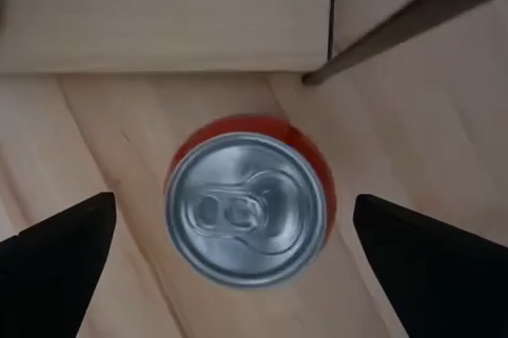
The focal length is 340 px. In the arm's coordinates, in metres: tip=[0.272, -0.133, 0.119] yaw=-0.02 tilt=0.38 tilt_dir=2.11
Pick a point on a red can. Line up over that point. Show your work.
Red can: at (248, 206)
Going straight down, the gripper lands at: (239, 210)
Error right in the image ≈ 0.003 m
Error up in the image ≈ 0.003 m
Image right, in the arm's axes = (cos(yaw), sin(yaw)) = (cos(-0.02), sin(-0.02)) = (1.000, -0.020)
Image up, in the arm's axes = (-sin(yaw), cos(yaw)) = (0.020, 1.000)
Move = error right × image right + error up × image up = 0.003 × (1.000, -0.020) + 0.003 × (0.020, 1.000) = (0.003, 0.003) m
New position = tip + move = (0.272, -0.133) + (0.003, 0.003) = (0.275, -0.130) m
Distance to move = √(0.003² + 0.003²) = 0.004 m
Lined up before the move (within 0.02 m)? 0.004 < 0.02, so yes
